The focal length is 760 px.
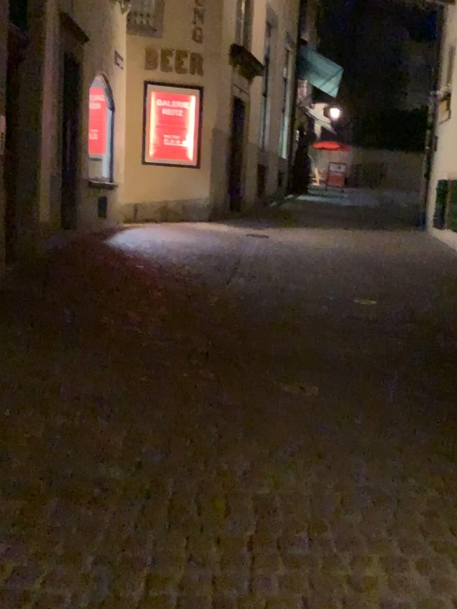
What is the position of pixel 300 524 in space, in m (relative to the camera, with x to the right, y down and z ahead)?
(0.25, 0.77, 2.63)

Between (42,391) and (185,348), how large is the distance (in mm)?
1165

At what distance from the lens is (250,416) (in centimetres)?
372

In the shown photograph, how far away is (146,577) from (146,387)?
6.01ft

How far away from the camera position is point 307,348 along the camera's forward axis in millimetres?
4907

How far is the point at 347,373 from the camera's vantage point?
441 cm

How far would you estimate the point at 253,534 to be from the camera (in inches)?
101

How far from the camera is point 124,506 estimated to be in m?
2.77

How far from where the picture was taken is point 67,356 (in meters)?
4.52

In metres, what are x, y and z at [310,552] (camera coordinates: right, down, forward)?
(0.27, 0.81, 2.44)

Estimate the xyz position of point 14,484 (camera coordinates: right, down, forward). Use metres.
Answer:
(-0.80, 0.68, 2.88)

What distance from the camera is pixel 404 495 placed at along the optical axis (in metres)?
2.86

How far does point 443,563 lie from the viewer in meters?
2.37

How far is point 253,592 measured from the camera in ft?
7.29
